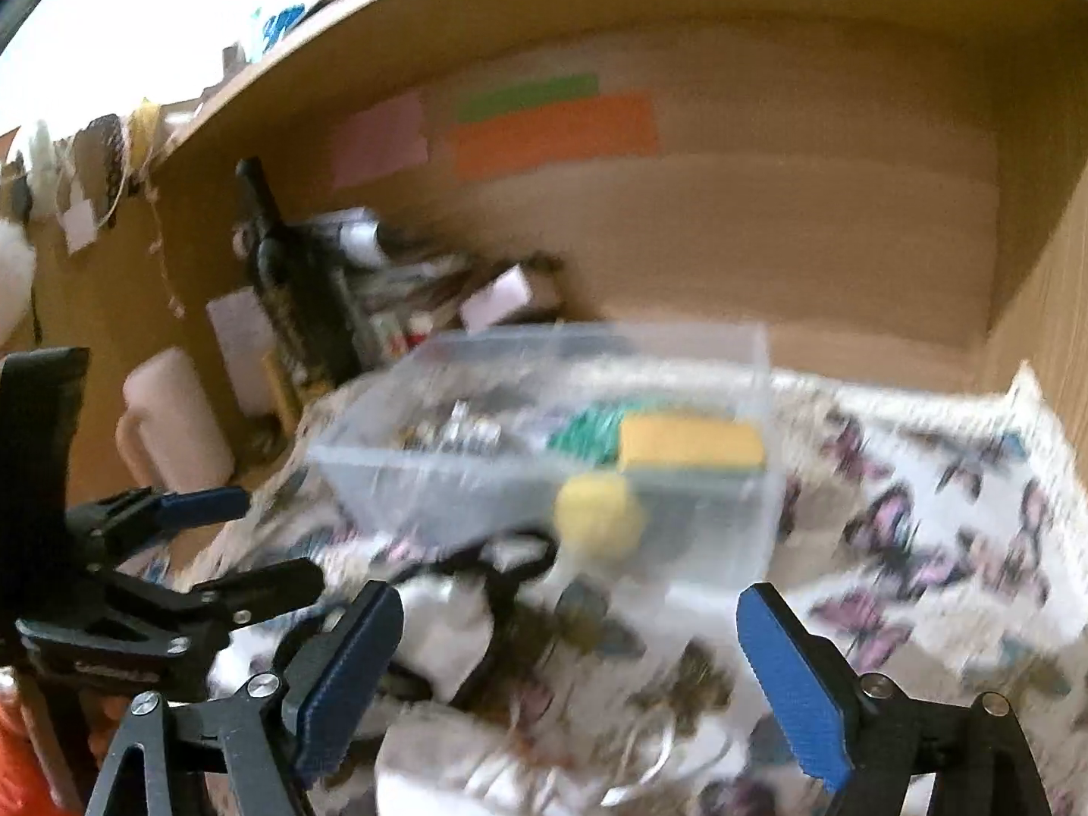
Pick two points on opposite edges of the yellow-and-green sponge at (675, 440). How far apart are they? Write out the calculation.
Actual span ≈ 6.4 cm
Endpoints: (618, 440), (762, 442)
Span in the image = √((762 - 618)² + (442 - 440)²) = 144 px
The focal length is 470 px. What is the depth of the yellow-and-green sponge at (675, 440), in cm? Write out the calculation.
Depth = focal length × actual span / span in the image = 470 × 6.4 / 144 = 20.9 cm
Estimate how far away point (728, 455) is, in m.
0.19
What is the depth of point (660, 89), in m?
0.29
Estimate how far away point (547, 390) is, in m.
0.40
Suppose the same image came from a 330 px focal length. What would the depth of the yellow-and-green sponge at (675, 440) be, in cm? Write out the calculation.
Depth = focal length × actual span / span in the image = 330 × 6.4 / 144 = 14.7 cm
